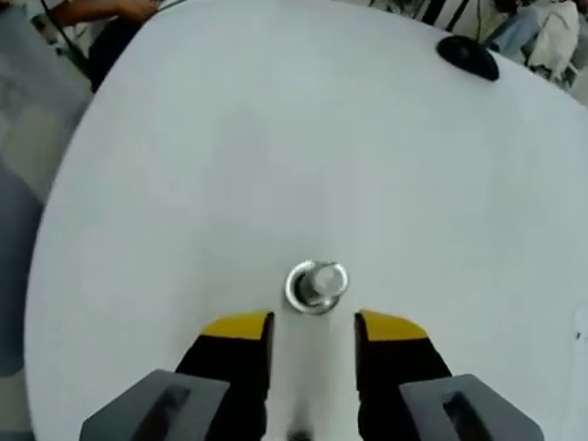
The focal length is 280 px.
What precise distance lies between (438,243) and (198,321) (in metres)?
0.19

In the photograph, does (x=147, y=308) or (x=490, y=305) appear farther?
(x=490, y=305)

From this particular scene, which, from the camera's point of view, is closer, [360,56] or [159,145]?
[159,145]

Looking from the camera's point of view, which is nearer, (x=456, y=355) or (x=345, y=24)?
(x=456, y=355)

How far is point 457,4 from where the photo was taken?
125.8 centimetres

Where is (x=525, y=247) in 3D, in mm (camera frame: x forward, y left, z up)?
(216, -236, -36)

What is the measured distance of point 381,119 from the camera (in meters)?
0.24

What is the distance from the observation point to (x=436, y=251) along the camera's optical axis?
8.10 inches

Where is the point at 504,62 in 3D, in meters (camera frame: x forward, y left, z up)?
(0.331, -0.372, 0.268)

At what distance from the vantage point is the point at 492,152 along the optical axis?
0.818ft

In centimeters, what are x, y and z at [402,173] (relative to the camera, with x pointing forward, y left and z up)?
(22.7, -9.3, 3.9)

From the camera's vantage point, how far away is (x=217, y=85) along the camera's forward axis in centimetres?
24.0

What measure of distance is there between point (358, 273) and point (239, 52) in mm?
251

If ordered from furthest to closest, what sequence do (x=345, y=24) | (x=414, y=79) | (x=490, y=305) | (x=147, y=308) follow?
1. (x=345, y=24)
2. (x=414, y=79)
3. (x=490, y=305)
4. (x=147, y=308)

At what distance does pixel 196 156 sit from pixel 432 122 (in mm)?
232

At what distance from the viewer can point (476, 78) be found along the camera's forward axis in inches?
11.61

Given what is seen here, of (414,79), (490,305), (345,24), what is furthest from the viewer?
(345,24)

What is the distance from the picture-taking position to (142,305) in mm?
173

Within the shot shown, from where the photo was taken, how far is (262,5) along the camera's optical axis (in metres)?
0.30

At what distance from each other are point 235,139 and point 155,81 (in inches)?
4.79

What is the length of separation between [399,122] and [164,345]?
276mm

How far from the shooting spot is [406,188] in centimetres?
22.2

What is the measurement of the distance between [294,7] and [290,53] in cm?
11.5
